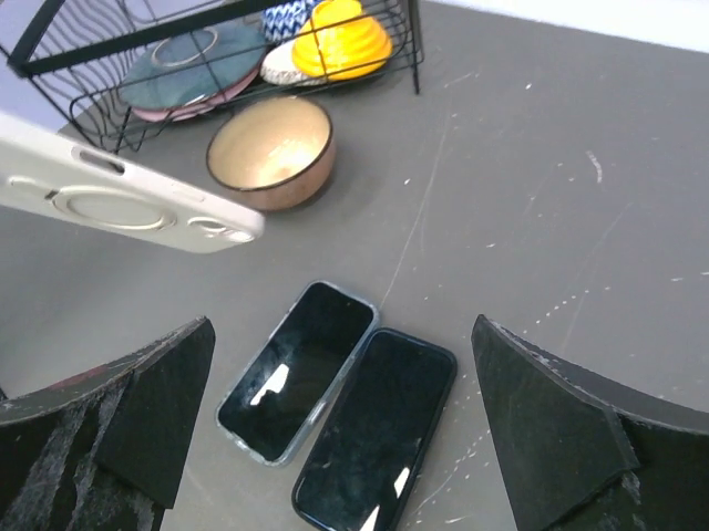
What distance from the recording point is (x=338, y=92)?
54.7 centimetres

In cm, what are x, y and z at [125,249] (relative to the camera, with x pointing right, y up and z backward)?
(-25.3, 2.2, -47.7)

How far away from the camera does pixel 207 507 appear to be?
0.320m

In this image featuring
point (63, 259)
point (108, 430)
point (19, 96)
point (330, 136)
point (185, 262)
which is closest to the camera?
point (108, 430)

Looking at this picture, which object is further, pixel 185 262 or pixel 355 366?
pixel 185 262

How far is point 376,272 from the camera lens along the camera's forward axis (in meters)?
0.398

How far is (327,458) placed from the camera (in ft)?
1.022

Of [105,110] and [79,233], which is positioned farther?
[105,110]

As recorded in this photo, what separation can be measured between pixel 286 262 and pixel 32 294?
29.2 centimetres

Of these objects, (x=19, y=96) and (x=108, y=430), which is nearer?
(x=108, y=430)

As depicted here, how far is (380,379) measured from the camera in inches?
13.13

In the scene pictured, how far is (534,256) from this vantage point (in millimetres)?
374

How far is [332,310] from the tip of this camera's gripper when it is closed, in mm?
227

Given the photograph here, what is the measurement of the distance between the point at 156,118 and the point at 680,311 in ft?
1.948

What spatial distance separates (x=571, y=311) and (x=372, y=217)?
0.197m

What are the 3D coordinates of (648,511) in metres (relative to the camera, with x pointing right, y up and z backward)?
(0.044, -0.036, -0.064)

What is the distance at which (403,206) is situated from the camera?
43.2cm

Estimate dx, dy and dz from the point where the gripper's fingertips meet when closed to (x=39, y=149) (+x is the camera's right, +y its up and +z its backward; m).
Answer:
(-0.129, 0.071, -0.032)

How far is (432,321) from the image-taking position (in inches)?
14.25

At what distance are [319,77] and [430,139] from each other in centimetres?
15.1

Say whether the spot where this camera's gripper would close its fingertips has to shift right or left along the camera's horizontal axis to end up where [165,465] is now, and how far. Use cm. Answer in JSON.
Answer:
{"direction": "left", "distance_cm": 4.5}

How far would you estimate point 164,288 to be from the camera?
1.436 feet

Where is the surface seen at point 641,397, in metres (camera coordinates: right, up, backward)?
(0.057, -0.025, -0.085)

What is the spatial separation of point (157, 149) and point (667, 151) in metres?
0.573

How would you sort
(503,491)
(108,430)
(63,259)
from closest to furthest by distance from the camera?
(108,430), (503,491), (63,259)

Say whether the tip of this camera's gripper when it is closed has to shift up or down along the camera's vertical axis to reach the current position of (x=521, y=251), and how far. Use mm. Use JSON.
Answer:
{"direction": "up", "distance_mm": 35}

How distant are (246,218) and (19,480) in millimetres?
199
